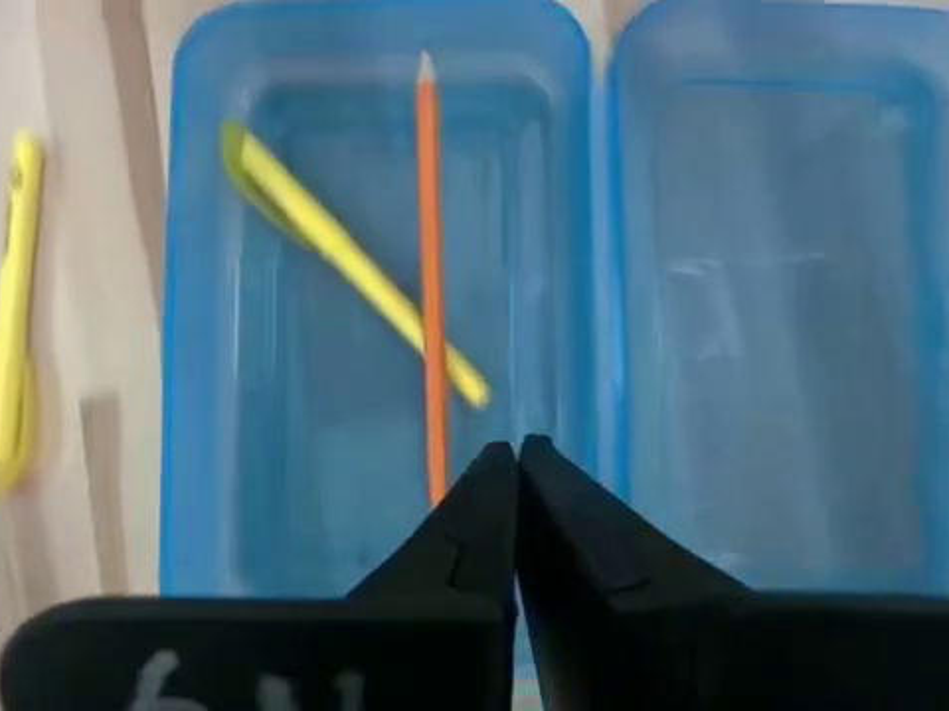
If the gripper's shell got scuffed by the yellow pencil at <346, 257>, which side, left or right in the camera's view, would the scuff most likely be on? Left.
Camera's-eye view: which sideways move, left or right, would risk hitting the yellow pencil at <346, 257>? Left.
